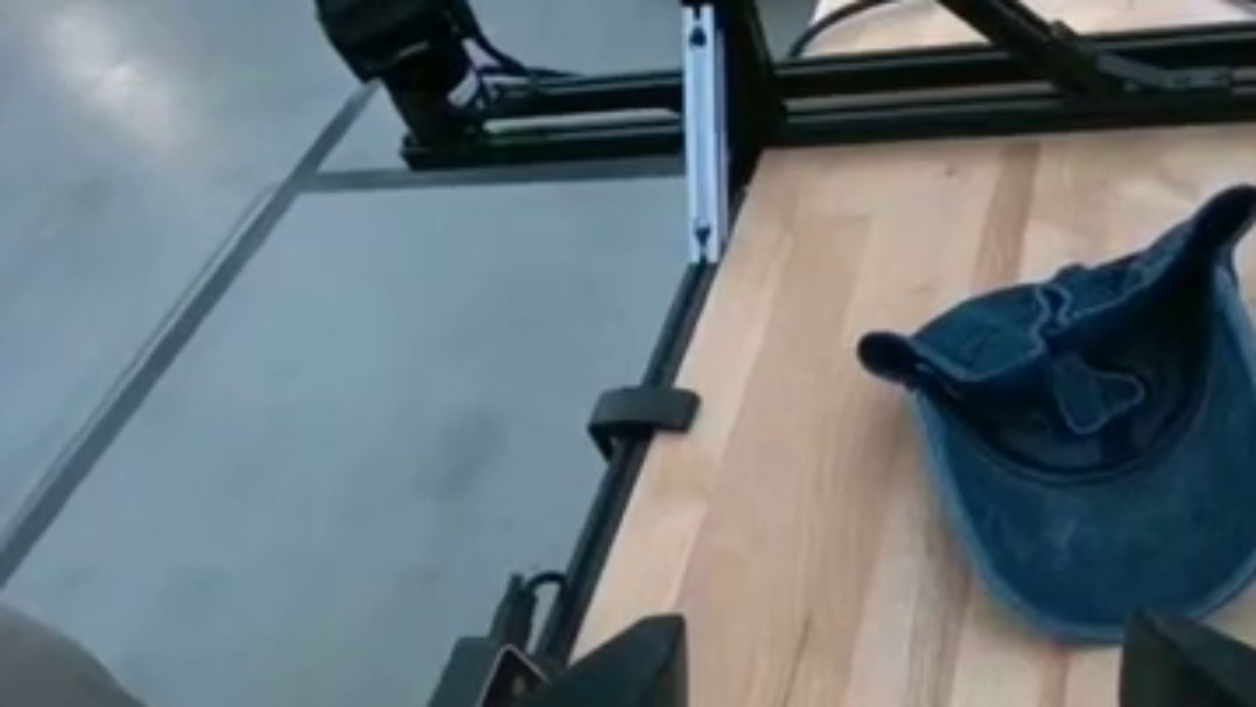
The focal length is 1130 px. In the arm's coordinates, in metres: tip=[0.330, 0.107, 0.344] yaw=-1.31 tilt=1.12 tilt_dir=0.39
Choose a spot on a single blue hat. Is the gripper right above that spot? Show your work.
Single blue hat: pixel (1103, 400)
Spot straight below the gripper: below the image
Offset right in the image ≈ 0.059 m
Offset up in the image ≈ 0.324 m
Image right, in the arm's axes = (cos(yaw), sin(yaw)) = (cos(-1.31), sin(-1.31)) = (0.258, -0.966)
Image up, in the arm's axes = (-sin(yaw), cos(yaw)) = (0.966, 0.258)
Move = offset right × image right + offset up × image up = 0.059 × (0.258, -0.966) + 0.324 × (0.966, 0.258) = (0.328, 0.027) m
Target = tip + move = (0.330, 0.107) + (0.328, 0.027) = (0.658, 0.134) m
Length of the move = √(0.328² + 0.027²) = 0.329 m
Lined up (within 0.02 m)? 0.329 ≥ 0.02, so no
